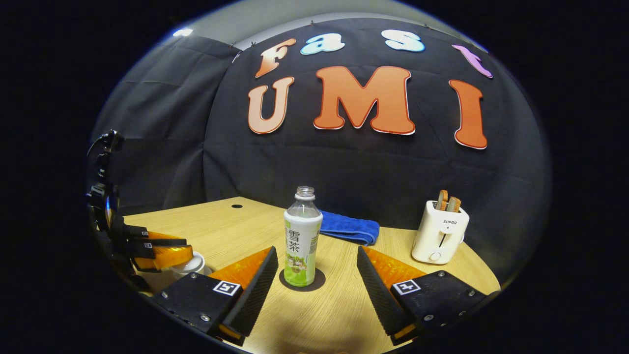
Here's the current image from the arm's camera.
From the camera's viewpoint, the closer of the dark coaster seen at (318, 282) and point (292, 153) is the dark coaster seen at (318, 282).
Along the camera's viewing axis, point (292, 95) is 581 millimetres out.
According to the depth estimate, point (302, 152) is 604 millimetres from the camera.
